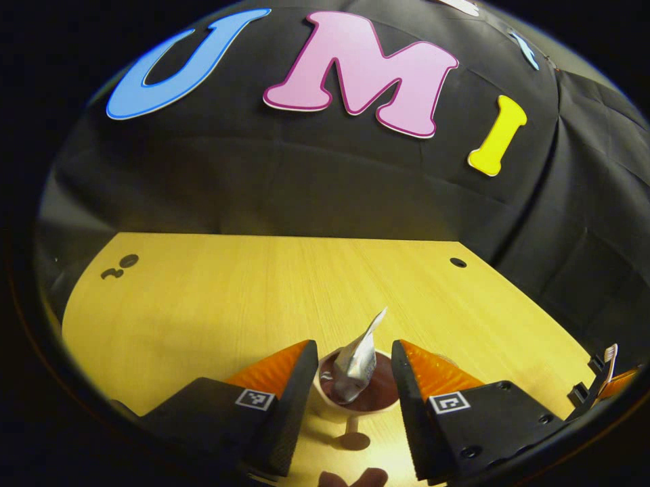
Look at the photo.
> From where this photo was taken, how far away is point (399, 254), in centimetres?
The camera is 51.5 centimetres from point (399, 254).
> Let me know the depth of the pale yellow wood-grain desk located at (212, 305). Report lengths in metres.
Close to 0.289 metres.
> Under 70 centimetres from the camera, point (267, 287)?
Yes
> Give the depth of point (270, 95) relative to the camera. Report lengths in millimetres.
287 millimetres from the camera.
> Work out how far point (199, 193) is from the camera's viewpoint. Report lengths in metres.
0.397 metres, roughly.
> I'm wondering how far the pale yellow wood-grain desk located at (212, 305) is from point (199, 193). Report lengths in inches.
Straight line: 10.4 inches.
